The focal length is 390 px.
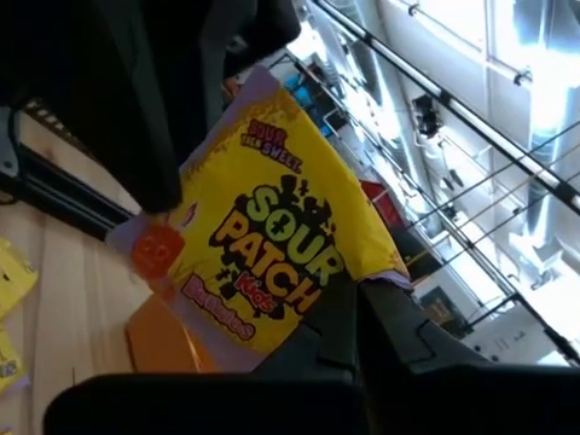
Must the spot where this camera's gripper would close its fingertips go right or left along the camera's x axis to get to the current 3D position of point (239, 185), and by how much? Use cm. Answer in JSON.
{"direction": "left", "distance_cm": 2.9}

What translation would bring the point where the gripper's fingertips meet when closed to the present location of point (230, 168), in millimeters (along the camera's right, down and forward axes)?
(-32, -33, 5)

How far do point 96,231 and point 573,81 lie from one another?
2.715 m

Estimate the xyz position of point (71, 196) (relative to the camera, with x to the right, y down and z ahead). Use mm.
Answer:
(-275, -27, 505)

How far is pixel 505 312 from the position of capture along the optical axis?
4202 mm

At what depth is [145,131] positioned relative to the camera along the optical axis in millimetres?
104

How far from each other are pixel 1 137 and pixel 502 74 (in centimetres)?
389.4

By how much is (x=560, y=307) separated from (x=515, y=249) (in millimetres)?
743

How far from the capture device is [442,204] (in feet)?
15.838

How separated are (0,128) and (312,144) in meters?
0.464

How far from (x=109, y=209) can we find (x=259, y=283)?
1.693 ft

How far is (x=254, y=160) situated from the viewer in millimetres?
112

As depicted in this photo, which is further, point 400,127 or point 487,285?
point 400,127

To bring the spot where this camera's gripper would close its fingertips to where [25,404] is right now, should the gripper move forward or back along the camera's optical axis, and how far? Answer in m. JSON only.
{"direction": "forward", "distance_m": 0.195}

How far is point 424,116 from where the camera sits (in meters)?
4.628

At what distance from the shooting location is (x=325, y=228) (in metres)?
0.106

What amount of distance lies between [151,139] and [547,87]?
10.028ft

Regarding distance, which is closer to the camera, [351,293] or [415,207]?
[351,293]

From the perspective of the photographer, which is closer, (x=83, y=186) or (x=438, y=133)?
(x=83, y=186)

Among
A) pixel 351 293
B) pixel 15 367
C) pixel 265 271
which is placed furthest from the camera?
pixel 15 367

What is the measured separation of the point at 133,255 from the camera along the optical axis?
120 mm

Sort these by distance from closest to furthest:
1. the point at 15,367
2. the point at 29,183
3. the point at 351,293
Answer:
1. the point at 351,293
2. the point at 15,367
3. the point at 29,183

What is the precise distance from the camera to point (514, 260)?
436.9 centimetres

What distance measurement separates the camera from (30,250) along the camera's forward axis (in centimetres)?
40.7

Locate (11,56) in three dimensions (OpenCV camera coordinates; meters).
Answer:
(-0.071, -0.041, 0.102)

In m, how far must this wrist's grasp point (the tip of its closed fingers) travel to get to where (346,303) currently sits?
0.027

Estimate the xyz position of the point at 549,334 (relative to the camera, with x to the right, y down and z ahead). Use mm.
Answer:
(2687, 1208, 3903)
